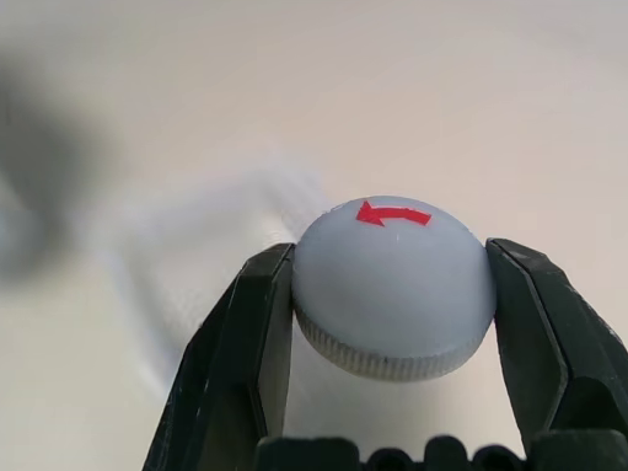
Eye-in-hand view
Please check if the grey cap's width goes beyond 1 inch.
yes
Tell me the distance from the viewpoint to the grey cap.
4.5 inches
